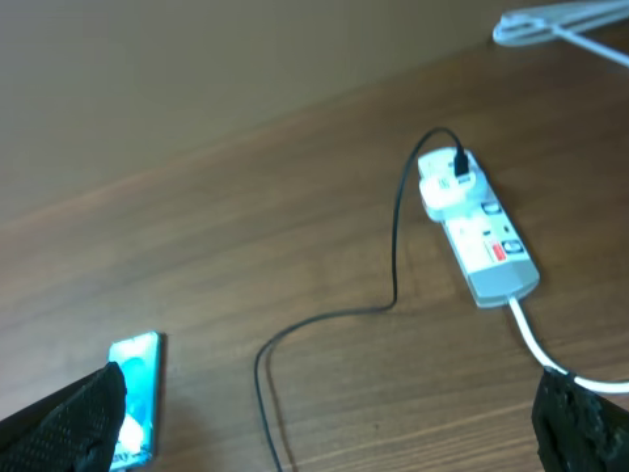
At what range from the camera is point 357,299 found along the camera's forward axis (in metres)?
0.469

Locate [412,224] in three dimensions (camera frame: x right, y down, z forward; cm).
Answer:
(11.7, -1.3, 50.5)

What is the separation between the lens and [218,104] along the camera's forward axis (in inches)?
26.20

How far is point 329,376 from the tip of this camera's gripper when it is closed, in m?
0.350

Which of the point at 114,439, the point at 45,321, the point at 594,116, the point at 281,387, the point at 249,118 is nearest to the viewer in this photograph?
the point at 114,439

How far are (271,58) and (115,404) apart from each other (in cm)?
60.8

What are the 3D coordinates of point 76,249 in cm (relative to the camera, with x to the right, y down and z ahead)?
(-36.5, 2.1, 66.4)

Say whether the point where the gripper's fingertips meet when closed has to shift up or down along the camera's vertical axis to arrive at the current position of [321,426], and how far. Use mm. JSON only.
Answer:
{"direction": "down", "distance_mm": 146}

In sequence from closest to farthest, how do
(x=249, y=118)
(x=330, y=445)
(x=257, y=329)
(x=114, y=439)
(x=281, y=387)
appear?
(x=114, y=439) → (x=330, y=445) → (x=281, y=387) → (x=257, y=329) → (x=249, y=118)

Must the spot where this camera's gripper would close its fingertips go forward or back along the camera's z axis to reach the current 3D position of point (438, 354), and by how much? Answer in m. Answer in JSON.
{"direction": "forward", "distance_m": 0.313}

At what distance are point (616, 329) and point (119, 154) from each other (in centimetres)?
71.3

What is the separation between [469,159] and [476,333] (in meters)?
0.220

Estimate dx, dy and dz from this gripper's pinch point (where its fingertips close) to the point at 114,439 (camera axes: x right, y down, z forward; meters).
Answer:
(-0.047, 0.010, -0.001)

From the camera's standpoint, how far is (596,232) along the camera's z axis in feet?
1.411

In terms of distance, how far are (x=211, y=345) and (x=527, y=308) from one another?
1.119ft

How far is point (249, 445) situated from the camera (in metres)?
0.413

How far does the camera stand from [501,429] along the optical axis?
1.167 ft

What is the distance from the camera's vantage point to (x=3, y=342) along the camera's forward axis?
0.595 metres

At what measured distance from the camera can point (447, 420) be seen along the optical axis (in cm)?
37.2

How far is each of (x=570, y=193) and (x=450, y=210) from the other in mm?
146

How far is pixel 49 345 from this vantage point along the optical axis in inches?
22.27

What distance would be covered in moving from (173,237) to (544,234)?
1.571ft

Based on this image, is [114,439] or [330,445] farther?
[330,445]

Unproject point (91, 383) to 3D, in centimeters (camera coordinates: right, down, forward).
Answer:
(-4.3, 2.9, 8.4)

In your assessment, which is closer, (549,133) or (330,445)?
(330,445)

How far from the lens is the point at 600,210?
17.44 inches

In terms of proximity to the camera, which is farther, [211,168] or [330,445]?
[211,168]
